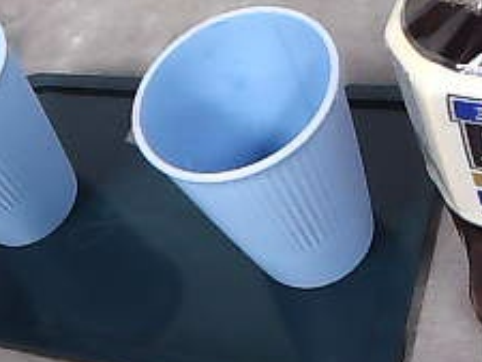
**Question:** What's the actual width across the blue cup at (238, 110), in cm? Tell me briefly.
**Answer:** The breadth of the blue cup at (238, 110) is about 7.2cm.

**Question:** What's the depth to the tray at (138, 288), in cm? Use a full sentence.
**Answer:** The tray at (138, 288) has a depth from the camera of 45.1cm.

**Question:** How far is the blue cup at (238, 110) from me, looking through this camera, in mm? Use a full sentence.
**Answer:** In this image, the depth of the blue cup at (238, 110) is roughly 417mm.

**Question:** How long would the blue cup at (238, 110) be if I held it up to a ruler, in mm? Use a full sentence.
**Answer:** The physical length of the blue cup at (238, 110) comes to roughly 113mm.

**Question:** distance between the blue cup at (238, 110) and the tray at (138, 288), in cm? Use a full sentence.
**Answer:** The actual distance between the blue cup at (238, 110) and the tray at (138, 288) is close to 10.1cm.

